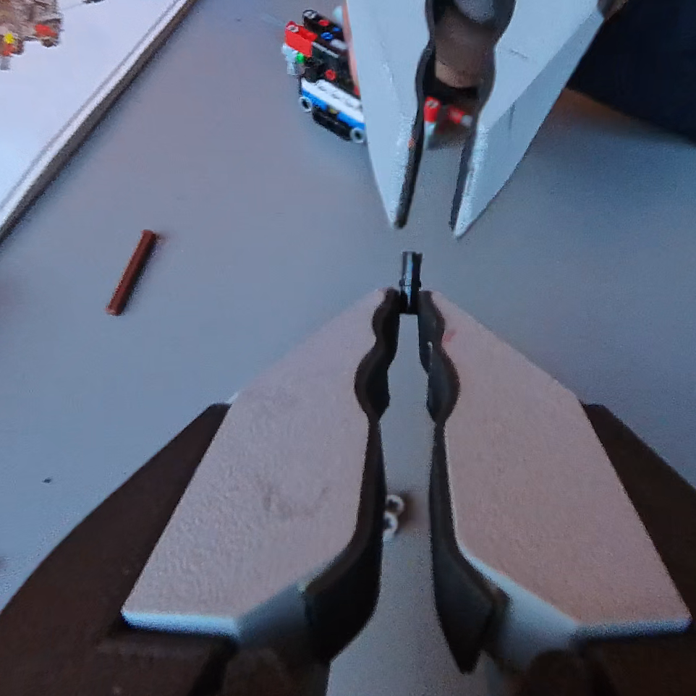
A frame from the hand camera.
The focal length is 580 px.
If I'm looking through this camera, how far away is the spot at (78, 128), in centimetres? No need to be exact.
Somewhere near 27 centimetres.
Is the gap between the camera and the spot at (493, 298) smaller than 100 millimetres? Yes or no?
no
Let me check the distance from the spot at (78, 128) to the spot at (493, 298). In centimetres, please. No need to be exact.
It comes to 20 centimetres.
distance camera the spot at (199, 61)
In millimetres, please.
312 millimetres, roughly.
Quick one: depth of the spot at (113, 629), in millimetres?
Somewhere near 67 millimetres.
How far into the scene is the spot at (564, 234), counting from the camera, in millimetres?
I'd say 272 millimetres.
